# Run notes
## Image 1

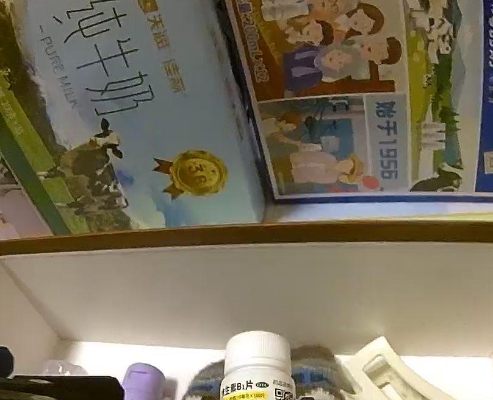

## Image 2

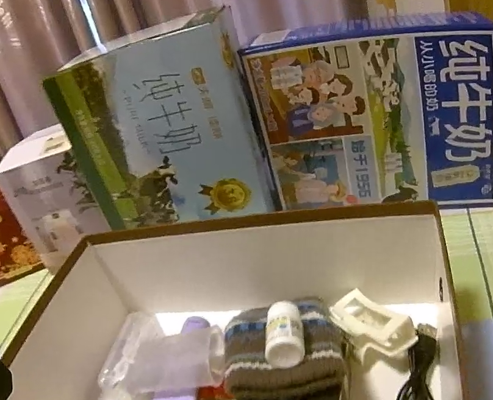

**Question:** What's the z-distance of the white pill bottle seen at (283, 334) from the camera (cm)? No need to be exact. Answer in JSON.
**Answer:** {"answer_cm": 30}

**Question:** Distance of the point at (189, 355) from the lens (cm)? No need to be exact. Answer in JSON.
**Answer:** {"answer_cm": 37}

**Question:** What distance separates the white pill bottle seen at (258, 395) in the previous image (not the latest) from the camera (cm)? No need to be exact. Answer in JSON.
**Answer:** {"answer_cm": 13}

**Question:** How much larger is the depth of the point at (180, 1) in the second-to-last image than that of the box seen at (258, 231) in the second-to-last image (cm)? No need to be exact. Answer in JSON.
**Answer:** {"answer_cm": 5}

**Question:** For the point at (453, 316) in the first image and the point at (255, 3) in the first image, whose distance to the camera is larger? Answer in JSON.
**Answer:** {"answer": "point at (255, 3) in the first image"}

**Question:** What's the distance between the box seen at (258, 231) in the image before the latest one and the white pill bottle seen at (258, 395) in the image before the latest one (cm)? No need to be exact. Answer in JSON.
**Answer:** {"answer_cm": 11}

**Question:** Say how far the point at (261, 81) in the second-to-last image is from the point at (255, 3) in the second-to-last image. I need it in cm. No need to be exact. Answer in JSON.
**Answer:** {"answer_cm": 7}

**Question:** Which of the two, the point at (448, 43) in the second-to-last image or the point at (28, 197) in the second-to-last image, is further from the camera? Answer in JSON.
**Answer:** {"answer": "point at (28, 197) in the second-to-last image"}

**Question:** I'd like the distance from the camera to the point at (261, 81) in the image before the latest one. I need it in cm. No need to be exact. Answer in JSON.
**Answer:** {"answer_cm": 36}

